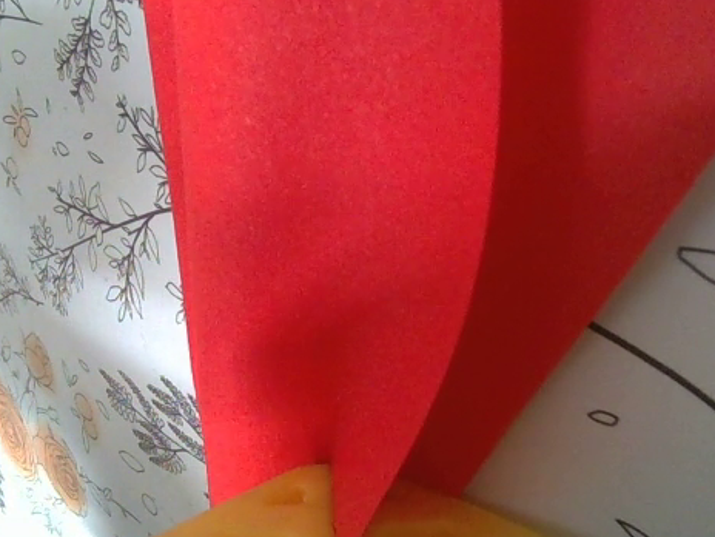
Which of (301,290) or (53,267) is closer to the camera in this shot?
(301,290)

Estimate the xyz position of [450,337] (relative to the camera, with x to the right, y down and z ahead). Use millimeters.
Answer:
(10, 7, 66)

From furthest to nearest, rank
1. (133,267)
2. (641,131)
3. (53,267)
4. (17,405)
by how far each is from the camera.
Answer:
1. (17,405)
2. (53,267)
3. (133,267)
4. (641,131)

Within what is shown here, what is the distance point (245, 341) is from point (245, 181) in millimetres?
23

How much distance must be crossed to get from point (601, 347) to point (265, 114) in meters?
0.05

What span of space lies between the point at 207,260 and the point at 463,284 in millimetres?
40

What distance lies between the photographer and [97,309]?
0.14 meters

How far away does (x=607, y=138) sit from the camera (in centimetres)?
5.3

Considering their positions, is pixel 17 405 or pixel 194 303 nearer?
pixel 194 303

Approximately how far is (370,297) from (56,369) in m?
0.13

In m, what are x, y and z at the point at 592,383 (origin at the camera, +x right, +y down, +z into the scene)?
(0.024, 0.012, 0.064)

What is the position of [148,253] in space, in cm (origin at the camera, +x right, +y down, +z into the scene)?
(-4.0, -0.3, 11.4)

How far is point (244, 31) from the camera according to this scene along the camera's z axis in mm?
72

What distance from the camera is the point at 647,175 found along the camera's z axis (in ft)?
0.17

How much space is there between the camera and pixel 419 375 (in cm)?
6.9

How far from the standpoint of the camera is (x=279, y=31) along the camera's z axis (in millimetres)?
69

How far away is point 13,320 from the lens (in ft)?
0.57

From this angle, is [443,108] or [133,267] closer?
[443,108]

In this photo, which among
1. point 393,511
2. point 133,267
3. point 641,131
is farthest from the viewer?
point 133,267

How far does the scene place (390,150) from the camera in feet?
0.21

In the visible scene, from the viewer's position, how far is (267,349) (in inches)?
3.30

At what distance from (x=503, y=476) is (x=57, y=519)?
0.18 metres

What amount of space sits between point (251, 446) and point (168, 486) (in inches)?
2.22
